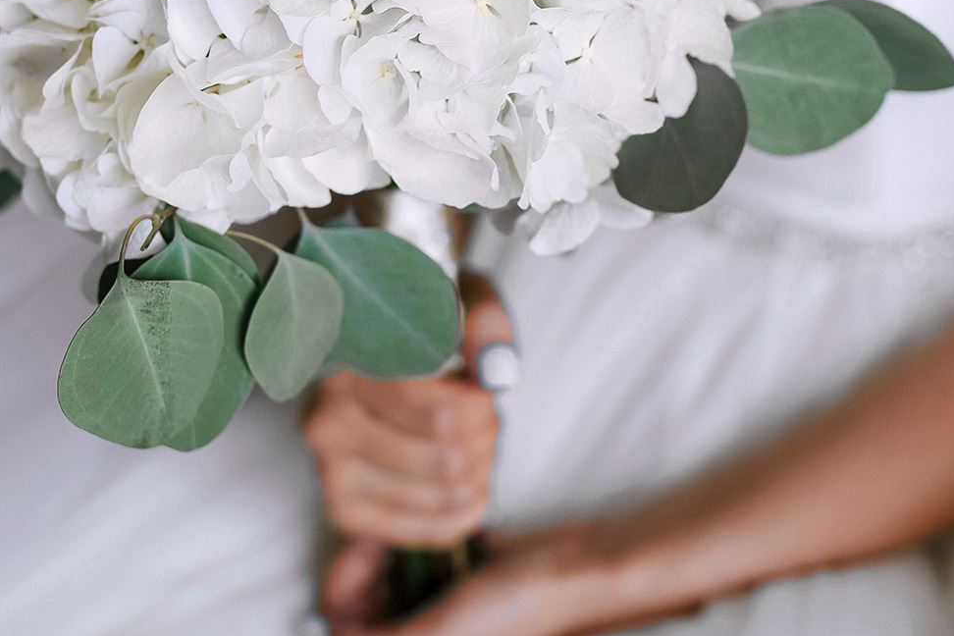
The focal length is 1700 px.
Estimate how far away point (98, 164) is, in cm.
56.6
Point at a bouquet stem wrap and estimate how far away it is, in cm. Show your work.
Position in the image: (444, 252)
Edges: (412, 195), (430, 598)
Apparent span = sqrt((430 - 412)**2 + (598 - 195)**2) = 403 px
Real span ~ 17.0 cm
Depth = focal length * real span / apparent span = 1700 * 17.0 / 403 = 71.7 cm
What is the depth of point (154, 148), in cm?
54.9
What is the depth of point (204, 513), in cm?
77.1
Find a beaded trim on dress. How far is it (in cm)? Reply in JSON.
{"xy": [867, 244], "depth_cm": 89.1}
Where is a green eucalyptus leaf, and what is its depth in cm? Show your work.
Position in the image: (236, 317)
Edges: (195, 225), (221, 430)
Apparent span = sqrt((221 - 195)**2 + (430 - 225)**2) = 207 px
Real span ~ 7.2 cm
Depth = focal length * real span / apparent span = 1700 * 7.2 / 207 = 59.1 cm
